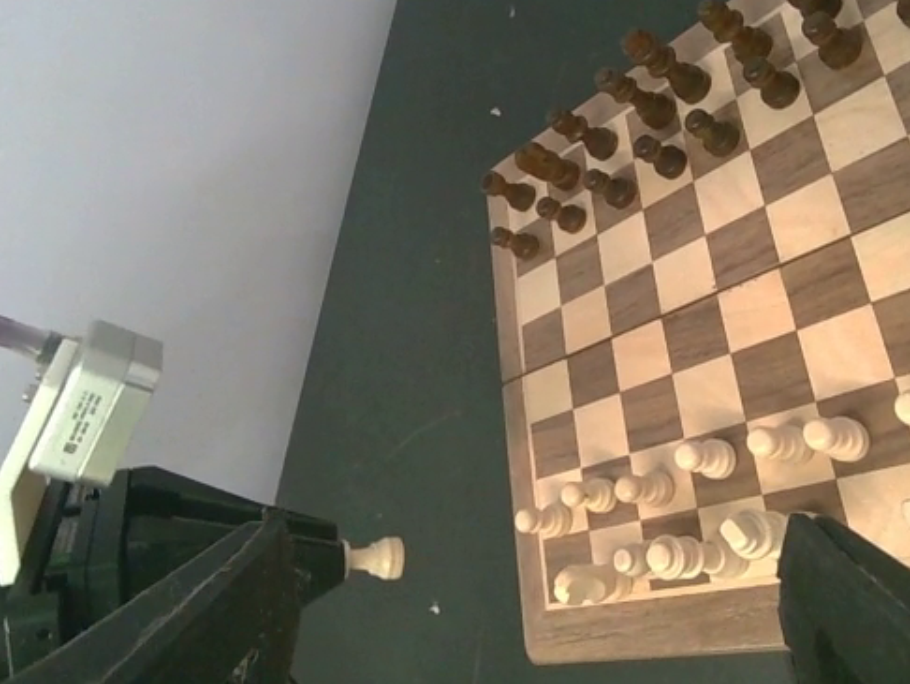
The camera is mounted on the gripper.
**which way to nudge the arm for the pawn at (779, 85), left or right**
Right

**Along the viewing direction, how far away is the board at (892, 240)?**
27.2 centimetres

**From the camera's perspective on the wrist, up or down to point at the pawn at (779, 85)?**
Up

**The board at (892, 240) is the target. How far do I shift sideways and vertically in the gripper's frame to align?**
13.4 centimetres right, 2.6 centimetres down

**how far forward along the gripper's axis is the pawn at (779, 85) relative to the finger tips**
25.1 centimetres

